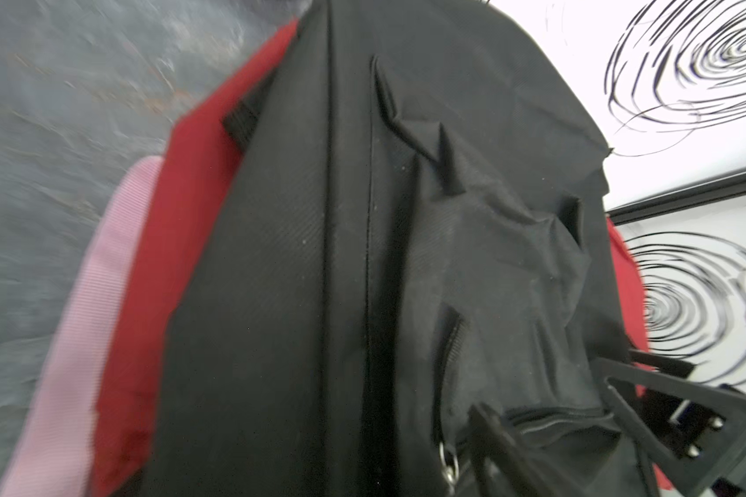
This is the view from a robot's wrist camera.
Find the gripper displacement, left-right and up-down in the camera view, that aligns it with the zip at (557, 417). Reply in plain English. -> Move the gripper 12 centimeters right and 7 centimeters down.
How far forward is the zip at (557, 417), measured from the fingertips along where the gripper points? Reply in plain English. -> About 5 centimeters.
